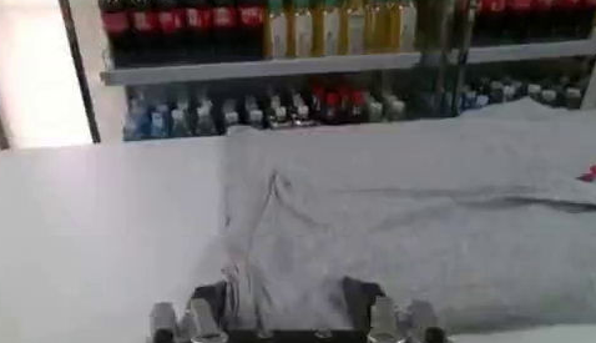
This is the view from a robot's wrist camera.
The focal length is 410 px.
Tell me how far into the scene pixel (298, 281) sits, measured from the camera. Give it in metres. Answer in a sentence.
From the viewpoint of this photo, pixel (298, 281) is 0.24 meters away.
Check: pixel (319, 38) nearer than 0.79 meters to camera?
no
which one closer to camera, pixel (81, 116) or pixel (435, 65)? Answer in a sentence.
Of pixel (81, 116) and pixel (435, 65), nearest the camera position is pixel (435, 65).
